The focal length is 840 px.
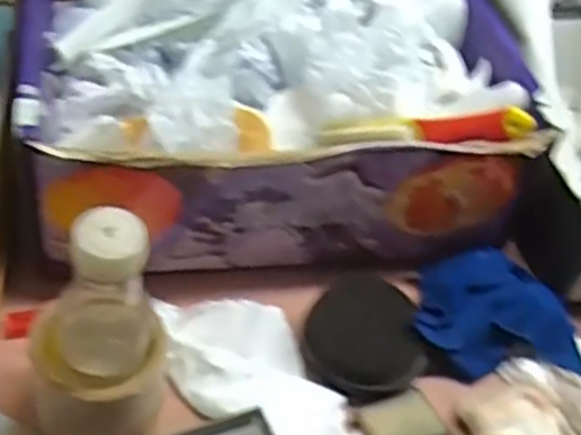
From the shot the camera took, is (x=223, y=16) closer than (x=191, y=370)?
No

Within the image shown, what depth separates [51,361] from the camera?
526mm

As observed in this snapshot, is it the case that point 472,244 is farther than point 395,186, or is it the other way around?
point 472,244

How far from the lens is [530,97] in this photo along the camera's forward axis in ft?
2.143

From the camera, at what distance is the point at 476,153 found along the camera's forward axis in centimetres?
62.7

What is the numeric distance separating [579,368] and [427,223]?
0.520ft

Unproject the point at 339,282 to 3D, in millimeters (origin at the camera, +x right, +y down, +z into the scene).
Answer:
(38, 51, 667)

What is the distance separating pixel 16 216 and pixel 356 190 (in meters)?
0.257

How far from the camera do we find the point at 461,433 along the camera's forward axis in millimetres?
617

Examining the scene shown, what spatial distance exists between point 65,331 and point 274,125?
0.249 meters

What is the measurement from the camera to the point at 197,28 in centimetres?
70.0

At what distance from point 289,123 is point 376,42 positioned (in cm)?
10.6

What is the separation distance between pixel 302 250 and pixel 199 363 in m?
0.135

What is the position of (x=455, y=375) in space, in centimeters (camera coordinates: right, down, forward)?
(12.6, 12.2, 66.3)

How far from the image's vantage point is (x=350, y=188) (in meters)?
0.635

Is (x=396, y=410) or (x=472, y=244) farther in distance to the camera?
(x=472, y=244)

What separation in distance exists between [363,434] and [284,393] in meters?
0.061

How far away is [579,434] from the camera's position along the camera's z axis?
62.7 centimetres

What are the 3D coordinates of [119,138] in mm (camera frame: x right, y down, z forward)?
(-125, -58, 610)

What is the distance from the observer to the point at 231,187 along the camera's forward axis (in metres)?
0.606

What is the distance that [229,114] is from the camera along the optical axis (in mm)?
631
